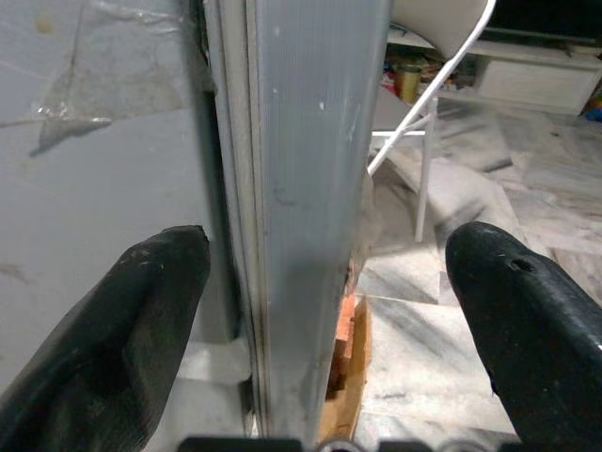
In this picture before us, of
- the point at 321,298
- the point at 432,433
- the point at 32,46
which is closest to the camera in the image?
the point at 32,46

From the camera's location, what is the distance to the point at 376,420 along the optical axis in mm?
781

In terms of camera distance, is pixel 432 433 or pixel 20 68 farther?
pixel 432 433

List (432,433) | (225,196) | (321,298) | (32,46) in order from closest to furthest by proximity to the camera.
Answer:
1. (32,46)
2. (225,196)
3. (321,298)
4. (432,433)

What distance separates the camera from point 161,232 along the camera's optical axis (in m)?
0.105

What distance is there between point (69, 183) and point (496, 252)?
0.349 ft

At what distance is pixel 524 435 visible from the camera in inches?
2.71

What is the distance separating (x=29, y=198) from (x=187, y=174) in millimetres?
45

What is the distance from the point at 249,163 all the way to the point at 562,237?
1440mm

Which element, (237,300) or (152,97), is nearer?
(152,97)

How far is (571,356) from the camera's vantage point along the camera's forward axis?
5.9 centimetres

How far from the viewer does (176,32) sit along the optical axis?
81 mm

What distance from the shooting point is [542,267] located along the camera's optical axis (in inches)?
2.85

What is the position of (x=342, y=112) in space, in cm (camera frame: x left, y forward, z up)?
(-0.9, 8.9, 2.6)

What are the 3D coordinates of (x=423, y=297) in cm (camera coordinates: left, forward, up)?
(-31.8, 100.5, -19.0)

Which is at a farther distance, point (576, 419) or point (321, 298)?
point (321, 298)

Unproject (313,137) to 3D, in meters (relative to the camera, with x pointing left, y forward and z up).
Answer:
(-0.002, 0.090, 0.021)

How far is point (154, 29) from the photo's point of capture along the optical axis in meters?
0.080

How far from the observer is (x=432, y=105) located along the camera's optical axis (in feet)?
2.835

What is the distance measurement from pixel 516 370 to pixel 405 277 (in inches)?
39.99

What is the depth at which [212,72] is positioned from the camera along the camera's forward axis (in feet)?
0.277

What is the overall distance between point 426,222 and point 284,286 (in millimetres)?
1175

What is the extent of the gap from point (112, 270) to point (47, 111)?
4.4 cm
